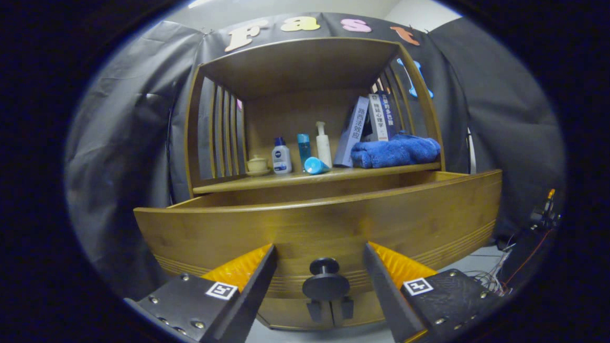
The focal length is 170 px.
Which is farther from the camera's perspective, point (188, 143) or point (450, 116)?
point (450, 116)

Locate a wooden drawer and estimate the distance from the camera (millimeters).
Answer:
(320, 222), 144 millimeters

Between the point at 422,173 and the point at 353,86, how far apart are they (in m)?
0.511

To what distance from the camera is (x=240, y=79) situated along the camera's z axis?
1.517ft

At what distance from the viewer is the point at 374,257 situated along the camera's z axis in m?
0.107

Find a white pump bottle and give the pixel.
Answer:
(323, 144)

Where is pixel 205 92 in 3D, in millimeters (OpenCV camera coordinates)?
(-484, -442, 637)

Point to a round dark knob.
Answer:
[325,283]

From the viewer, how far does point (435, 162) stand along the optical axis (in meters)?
0.276

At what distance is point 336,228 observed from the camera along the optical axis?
0.144 m

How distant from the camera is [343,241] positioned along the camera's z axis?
0.144 m

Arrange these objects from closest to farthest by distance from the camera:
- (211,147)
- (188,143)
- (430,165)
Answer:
(430,165), (188,143), (211,147)

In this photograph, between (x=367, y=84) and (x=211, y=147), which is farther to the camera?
(x=367, y=84)

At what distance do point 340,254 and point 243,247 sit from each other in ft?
0.321

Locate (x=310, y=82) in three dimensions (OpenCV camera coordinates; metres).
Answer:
(0.013, -0.383, 0.561)

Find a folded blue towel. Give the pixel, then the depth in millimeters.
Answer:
[396, 150], 283 millimeters

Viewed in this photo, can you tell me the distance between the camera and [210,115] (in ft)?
1.375

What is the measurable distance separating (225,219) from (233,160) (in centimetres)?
45.8

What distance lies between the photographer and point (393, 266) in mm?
88

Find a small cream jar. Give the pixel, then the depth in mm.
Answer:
(257, 165), 561 mm

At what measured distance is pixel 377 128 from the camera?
46.1 centimetres

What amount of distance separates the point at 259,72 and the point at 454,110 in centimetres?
99.2

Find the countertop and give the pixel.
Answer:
(231, 183)
